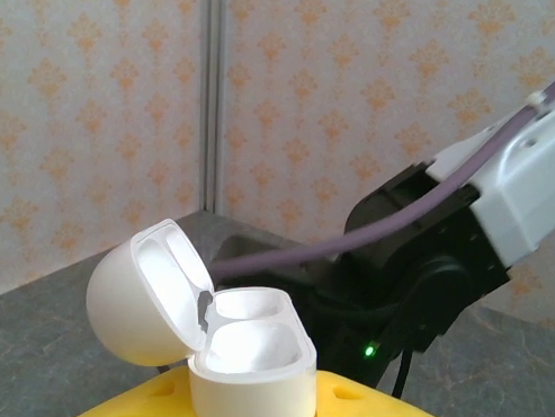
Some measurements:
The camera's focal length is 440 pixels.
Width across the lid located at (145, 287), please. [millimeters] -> 20 mm
